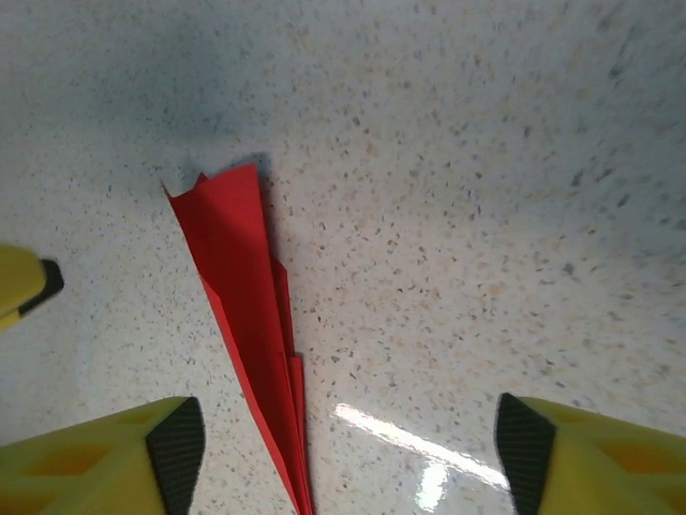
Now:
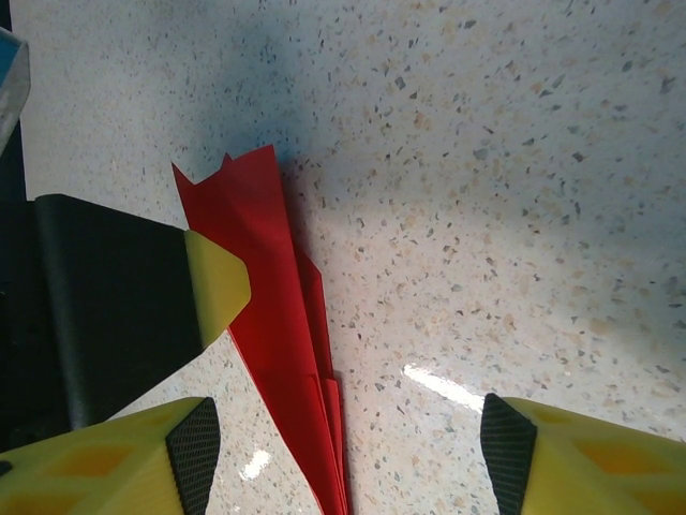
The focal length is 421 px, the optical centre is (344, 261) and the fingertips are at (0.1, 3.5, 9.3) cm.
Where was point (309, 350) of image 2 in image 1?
[277, 331]
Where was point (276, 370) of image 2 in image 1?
[250, 348]
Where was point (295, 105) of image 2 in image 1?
[269, 135]
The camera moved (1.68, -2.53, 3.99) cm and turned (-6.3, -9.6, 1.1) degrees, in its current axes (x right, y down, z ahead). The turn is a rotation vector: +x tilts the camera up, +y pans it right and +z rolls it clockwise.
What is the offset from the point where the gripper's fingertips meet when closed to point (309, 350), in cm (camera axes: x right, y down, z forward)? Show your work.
Same point in image 1: (277, 331)
Lens distortion: small
Corrected for the turn = (277, 331) rotated by (6.3, 9.6, -1.1) degrees = (349, 284)
Parallax in y = 284 - 350 = -66 px
Pixels from centre = 284 - 261 = 23 px
Depth = (focal length * move down - pixels from centre * move ahead) / parallax = (421 * (-2.53) - 23 * 3.99) / (-66) = (-1065.13 - 91.77) / (-66) = -1156.9 / (-66) = 17.5 cm
Right of the camera = (x - centre x) * depth / focal length = (309 - 344) * 17.5 / 421 = -1.5 cm
Down from the camera = (y - centre y) * depth / focal length = (350 - 261) * 17.5 / 421 = 3.7 cm
Offset = (right, down, depth) - fingertips = (-1.5, 3.7, 17.5) - (0.1, 3.5, 9.3) = (-1.6, 0.2, 8.2) cm
Between the fingers? no
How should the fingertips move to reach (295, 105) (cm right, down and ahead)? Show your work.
Same point in image 1: (269, 135)
Lens distortion: small
Corrected for the turn = (269, 135) rotated by (6.3, 9.6, -1.1) degrees = (336, 86)
Parallax in x = 336 - 295 = 41 px
Pixels from centre = 336 - 344 = -8 px
Depth = (focal length * move right - pixels from centre * move ahead) / parallax = (421 * 1.68 - (-8) * 3.99) / 41 = (707.28 - (-31.92)) / 41 = 739.2 / 41 = 18.0 cm
Right of the camera = (x - centre x) * depth / focal length = (295 - 344) * 18.0 / 421 = -2.1 cm
Down from the camera = (y - centre y) * depth / focal length = (105 - 261) * 18.0 / 421 = -6.7 cm
Offset = (right, down, depth) - fingertips = (-2.1, -6.7, 18.0) - (0.1, 3.5, 9.3) = (-2.2, -10.2, 8.7) cm
Between the fingers? no
